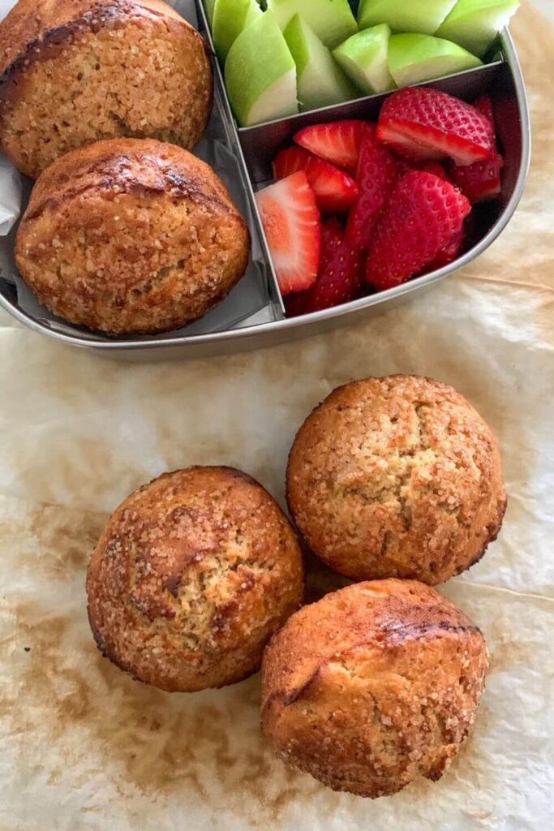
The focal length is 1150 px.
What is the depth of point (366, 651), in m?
0.303
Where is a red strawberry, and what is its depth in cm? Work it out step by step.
Position in the image: (292, 230)
Endpoints: (285, 178), (299, 290)
Apparent span = sqrt((299 - 285)^2 + (290 - 178)^2) = 113 px
Real span ≈ 3.5 cm
Distance from the camera = focal length * real span / apparent span = 1150 * 3.5 / 113 = 35.6 cm
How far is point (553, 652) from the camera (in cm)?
36.5
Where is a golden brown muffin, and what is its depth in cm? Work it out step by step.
Position in the image: (130, 237)
Endpoints: (18, 235), (248, 240)
Apparent span = sqrt((248 - 18)^2 + (240 - 235)^2) = 230 px
Real span ≈ 6.6 cm
Distance from the camera = focal length * real span / apparent span = 1150 * 6.6 / 230 = 33.0 cm
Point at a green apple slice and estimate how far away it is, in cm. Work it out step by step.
Position in the image: (261, 74)
Endpoints: (261, 15), (261, 123)
Apparent span = 123 - 15 = 108 px
Real span ≈ 3.3 cm
Distance from the camera = focal length * real span / apparent span = 1150 * 3.3 / 108 = 35.1 cm
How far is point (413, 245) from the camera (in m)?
0.350
